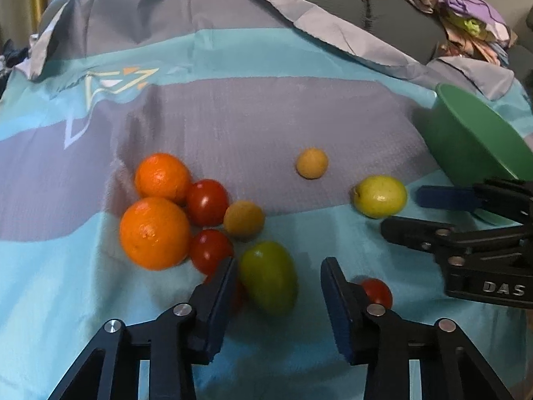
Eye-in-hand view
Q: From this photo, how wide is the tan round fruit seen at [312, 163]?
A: Approx. 2.7 centimetres
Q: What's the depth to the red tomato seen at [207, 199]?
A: Approx. 15.5 centimetres
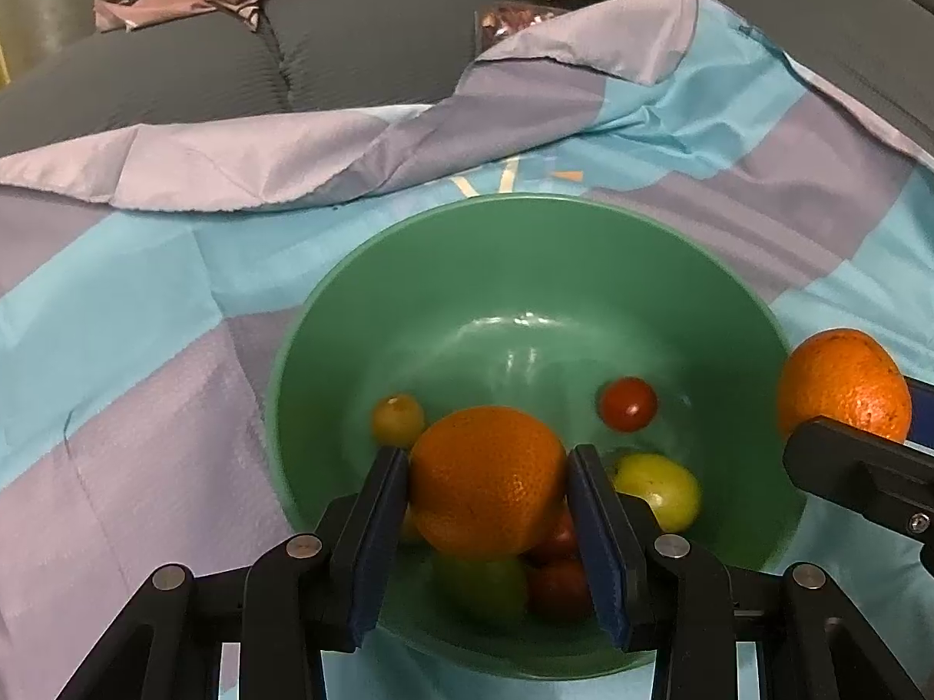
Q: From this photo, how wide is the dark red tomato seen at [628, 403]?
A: Approx. 2.9 centimetres
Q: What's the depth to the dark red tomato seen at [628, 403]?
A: Approx. 21.8 centimetres
